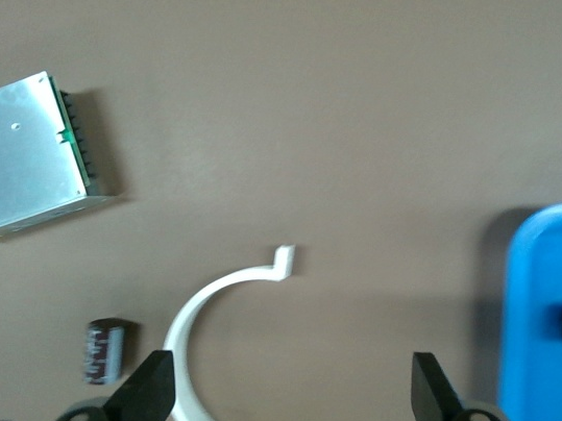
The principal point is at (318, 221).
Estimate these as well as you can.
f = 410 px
<question>In cm, how far is the dark electrolytic capacitor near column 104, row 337 from the fingertips along x, y and z, given camera axes x forward, y left, z up? Positive values mean it lies in that axis's positive direction from the fingertips.</question>
<answer>(15.3, 15.8, -3.0)</answer>
